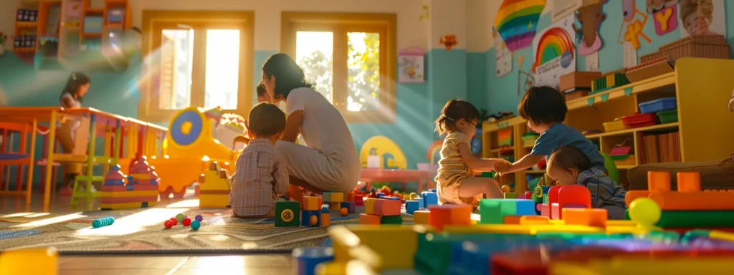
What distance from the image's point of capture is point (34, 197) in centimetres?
379

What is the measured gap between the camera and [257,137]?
215cm

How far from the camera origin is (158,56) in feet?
17.9

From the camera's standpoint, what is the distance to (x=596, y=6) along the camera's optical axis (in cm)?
350

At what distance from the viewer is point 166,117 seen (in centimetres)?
537

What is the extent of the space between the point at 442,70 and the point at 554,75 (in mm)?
1549

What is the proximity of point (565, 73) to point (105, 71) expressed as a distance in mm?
4896

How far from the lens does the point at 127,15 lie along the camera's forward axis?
529 centimetres

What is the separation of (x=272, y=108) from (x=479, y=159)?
1.03 m

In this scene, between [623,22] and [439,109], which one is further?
[439,109]

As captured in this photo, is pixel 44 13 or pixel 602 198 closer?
pixel 602 198

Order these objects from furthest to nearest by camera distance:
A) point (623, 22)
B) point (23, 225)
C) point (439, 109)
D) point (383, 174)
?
point (439, 109) > point (383, 174) > point (623, 22) > point (23, 225)

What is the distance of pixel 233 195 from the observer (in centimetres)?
200

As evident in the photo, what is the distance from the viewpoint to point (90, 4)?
5414mm

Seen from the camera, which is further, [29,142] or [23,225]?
[29,142]

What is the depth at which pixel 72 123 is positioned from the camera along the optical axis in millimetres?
4000

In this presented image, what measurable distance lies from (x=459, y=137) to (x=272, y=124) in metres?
0.95

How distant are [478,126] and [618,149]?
216 centimetres

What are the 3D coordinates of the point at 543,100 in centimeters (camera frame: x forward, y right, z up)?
(206, 78, 16)

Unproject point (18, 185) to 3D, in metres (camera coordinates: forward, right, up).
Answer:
(4.79, -3.59, -0.49)

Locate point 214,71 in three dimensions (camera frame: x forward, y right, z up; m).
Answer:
(5.56, -1.82, 0.79)

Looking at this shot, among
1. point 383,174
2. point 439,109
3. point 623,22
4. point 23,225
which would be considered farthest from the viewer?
point 439,109

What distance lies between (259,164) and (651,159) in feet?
7.17
